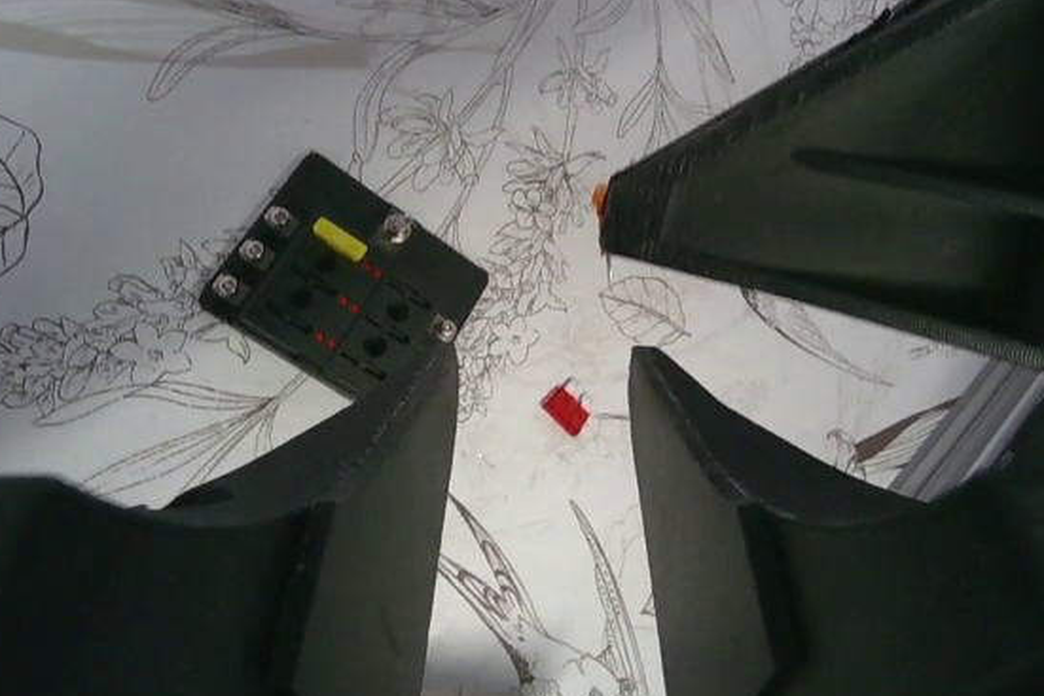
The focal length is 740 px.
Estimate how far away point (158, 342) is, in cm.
24.8
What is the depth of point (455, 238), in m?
0.303
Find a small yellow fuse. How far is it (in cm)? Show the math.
Position in the image: (326, 230)
Edges: (315, 224), (364, 256)
Apparent span = sqrt((364 - 315)^2 + (256 - 224)^2) = 59 px
True span ≈ 2.0 cm
Depth = focal length * true span / apparent span = 740 * 2.0 / 59 = 25.1 cm
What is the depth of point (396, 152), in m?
0.298
